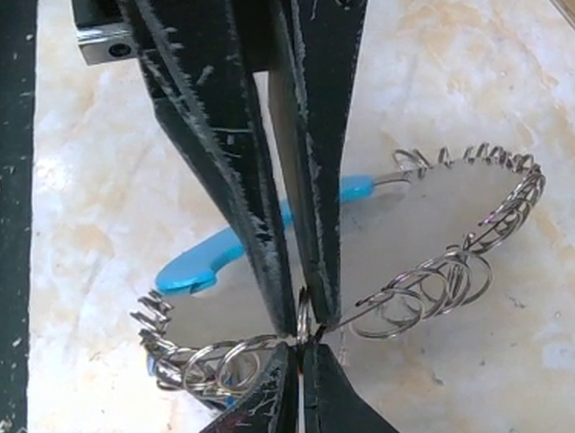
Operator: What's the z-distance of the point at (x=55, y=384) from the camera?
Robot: Around 10.7in
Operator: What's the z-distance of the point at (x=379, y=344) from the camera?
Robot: Around 10.7in
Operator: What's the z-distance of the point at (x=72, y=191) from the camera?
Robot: Around 11.9in
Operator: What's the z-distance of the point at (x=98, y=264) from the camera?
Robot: Around 11.4in
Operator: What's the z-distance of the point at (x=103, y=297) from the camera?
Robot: Around 11.2in
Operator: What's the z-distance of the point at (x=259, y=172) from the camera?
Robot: Around 5.1in
